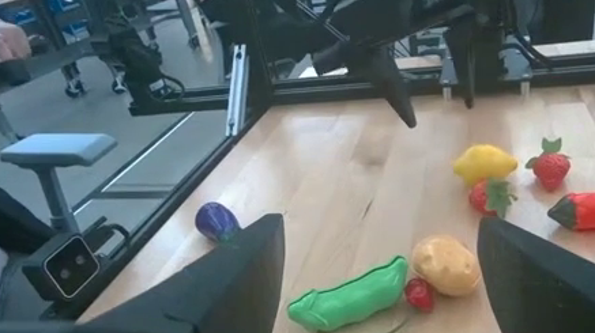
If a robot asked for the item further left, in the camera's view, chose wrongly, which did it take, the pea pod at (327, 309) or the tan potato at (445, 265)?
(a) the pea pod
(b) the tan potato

b

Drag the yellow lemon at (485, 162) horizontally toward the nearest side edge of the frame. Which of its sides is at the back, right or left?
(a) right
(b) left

b

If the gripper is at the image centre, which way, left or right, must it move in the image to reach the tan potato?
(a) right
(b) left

a

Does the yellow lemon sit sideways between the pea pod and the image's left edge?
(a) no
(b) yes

a

